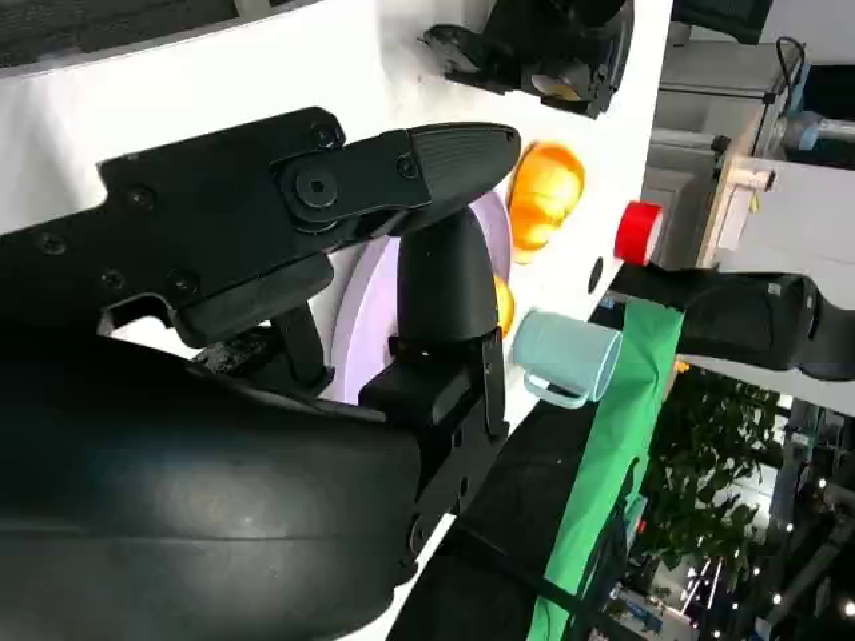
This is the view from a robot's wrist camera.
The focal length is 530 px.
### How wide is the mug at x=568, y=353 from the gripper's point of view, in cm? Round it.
11 cm

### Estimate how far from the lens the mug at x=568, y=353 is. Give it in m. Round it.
The mug at x=568, y=353 sits about 0.53 m away.

